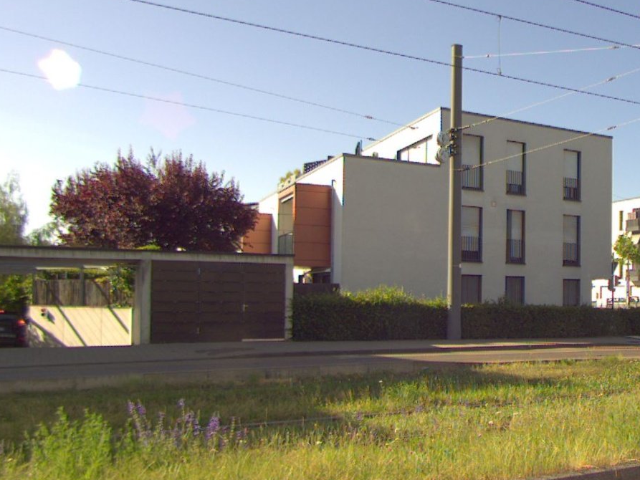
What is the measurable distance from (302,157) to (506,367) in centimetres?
2330

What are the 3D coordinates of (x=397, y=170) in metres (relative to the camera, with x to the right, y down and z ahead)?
(3.09, -2.64, 28.19)

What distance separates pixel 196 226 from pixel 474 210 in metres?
11.1

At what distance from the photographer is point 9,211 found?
184 ft

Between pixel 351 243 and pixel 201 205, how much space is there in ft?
19.1

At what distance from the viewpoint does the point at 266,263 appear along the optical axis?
22522 millimetres

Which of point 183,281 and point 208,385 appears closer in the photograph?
point 208,385

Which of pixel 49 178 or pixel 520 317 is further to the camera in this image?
pixel 49 178

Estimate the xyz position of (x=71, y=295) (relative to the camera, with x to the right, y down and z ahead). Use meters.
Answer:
(-9.45, 2.13, 30.12)

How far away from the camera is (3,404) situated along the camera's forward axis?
9718 millimetres

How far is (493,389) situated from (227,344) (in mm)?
11004

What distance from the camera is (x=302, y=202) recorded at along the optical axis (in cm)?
2818

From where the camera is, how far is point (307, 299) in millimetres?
22578

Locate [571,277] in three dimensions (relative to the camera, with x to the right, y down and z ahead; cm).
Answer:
(1159, 162, 3130)

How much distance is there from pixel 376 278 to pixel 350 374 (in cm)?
1482

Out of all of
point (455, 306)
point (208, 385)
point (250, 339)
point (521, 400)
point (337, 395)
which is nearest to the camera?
point (521, 400)

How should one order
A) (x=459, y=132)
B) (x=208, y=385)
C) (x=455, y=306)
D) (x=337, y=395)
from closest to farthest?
1. (x=337, y=395)
2. (x=208, y=385)
3. (x=455, y=306)
4. (x=459, y=132)

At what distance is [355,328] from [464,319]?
164 inches

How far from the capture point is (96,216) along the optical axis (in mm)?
31084

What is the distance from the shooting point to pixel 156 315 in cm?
2163

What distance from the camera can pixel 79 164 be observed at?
34151 mm

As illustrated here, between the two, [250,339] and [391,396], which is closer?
[391,396]

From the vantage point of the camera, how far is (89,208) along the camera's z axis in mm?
31449
